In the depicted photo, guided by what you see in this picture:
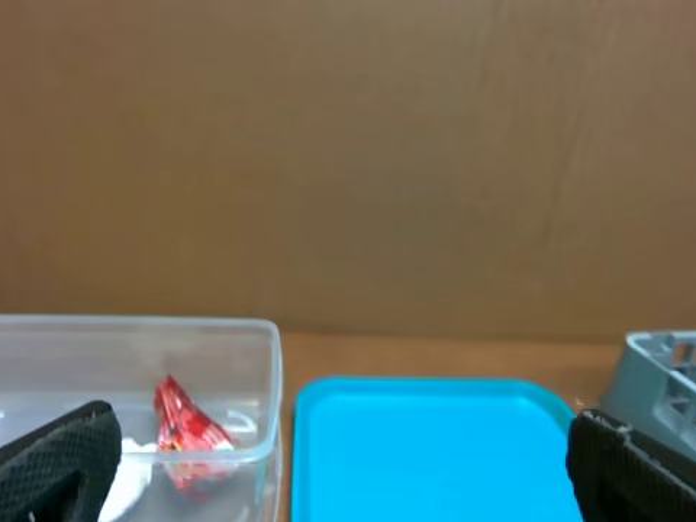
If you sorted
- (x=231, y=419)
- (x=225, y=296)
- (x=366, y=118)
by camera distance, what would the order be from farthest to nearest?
(x=225, y=296)
(x=366, y=118)
(x=231, y=419)

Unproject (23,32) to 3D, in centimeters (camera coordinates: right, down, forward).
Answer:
(-37.2, -26.2, 53.4)

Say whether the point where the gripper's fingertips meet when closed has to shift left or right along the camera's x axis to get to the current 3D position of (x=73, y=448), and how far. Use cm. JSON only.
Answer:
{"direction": "left", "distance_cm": 4.6}

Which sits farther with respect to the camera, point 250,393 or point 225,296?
point 225,296

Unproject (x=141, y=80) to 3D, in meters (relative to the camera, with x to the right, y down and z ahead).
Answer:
(-0.246, -0.215, 0.557)

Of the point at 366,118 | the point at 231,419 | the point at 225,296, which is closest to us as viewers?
the point at 231,419

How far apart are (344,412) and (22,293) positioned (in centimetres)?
48.7

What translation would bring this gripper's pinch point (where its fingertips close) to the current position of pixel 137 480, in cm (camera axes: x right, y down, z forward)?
(-13.8, 11.0, 21.1)

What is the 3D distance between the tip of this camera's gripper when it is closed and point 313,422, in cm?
42.0

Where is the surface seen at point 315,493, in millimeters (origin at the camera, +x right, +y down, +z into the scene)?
(-28, 201, 405)

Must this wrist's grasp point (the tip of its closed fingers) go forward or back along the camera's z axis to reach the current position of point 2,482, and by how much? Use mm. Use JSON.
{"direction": "back", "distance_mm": 31}

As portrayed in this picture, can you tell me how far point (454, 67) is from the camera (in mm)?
563

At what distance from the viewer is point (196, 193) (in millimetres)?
608

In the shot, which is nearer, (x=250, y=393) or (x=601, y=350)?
(x=250, y=393)

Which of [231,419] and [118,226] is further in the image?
[118,226]

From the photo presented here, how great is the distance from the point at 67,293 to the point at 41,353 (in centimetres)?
21.1

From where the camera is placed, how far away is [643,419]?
478 millimetres

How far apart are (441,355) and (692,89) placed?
463 millimetres

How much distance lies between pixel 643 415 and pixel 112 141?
67.8cm

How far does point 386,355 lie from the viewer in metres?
0.632

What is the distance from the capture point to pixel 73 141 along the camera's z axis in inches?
22.83

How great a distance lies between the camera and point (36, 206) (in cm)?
60.8

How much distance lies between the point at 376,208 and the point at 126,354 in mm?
343

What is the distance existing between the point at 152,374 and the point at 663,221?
68.2 cm

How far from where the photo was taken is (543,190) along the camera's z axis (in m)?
0.624

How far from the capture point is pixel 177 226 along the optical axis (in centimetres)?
62.4

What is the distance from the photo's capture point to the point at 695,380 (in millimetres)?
536
